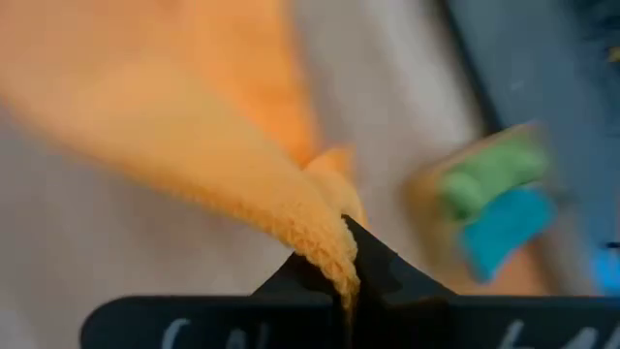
**What distance is the spot at pixel (386, 31) from the camera at, in centimetres?**
39.3

**What distance is the spot at pixel (385, 288) from the camera at, in centimetres?**
6.0

**What distance is the spot at pixel (544, 259) from the camera at, in centimetres?**
44.1

**What distance is the spot at pixel (74, 312) from the camera at, in centimetres?**
24.0

